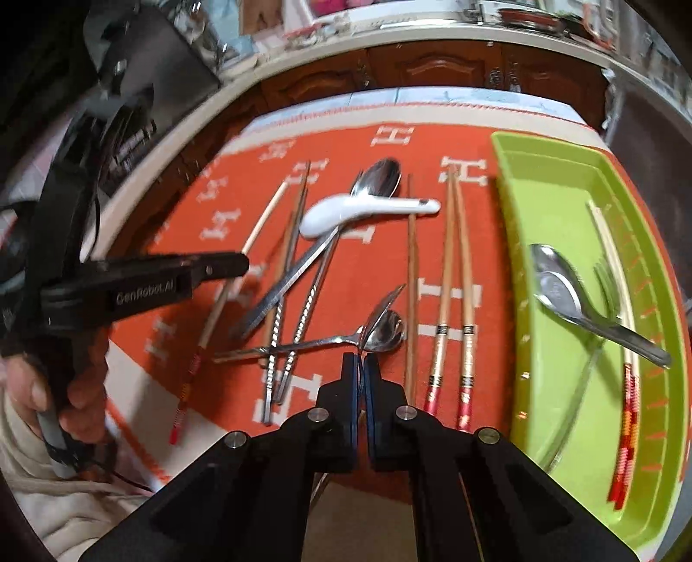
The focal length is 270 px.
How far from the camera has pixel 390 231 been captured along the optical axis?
0.653 feet

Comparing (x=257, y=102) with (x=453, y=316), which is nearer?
(x=453, y=316)

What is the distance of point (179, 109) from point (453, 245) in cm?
101.5

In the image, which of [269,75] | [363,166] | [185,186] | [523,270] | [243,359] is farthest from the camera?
[269,75]

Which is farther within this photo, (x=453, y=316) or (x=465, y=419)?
(x=453, y=316)

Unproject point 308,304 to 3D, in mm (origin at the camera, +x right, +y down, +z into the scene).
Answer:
(-33, 5, 184)

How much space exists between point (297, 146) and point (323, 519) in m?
0.403

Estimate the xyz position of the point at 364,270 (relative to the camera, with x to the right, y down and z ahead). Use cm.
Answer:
(0.6, -1.8, 18.9)

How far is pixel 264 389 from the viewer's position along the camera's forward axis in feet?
0.530

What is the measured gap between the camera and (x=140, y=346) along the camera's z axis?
22.9 cm

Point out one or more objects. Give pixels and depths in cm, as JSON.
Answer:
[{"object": "metal spoon", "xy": [562, 285], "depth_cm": 13.0}, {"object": "brown chopstick", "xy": [412, 276], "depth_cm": 17.2}, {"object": "green tray", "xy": [559, 372], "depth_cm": 11.7}, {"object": "steel spoon", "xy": [380, 176], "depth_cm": 20.2}, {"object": "small spoon", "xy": [385, 333], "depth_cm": 14.9}, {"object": "white ceramic spoon", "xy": [359, 209], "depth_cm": 19.6}]

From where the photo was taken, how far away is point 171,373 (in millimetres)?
197

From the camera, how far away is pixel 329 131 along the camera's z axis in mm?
319

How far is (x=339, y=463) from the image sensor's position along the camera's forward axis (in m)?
0.067

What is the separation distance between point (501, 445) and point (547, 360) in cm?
9.4

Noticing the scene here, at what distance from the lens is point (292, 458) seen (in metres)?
0.060

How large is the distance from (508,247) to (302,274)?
0.155 m

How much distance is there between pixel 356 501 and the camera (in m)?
0.118
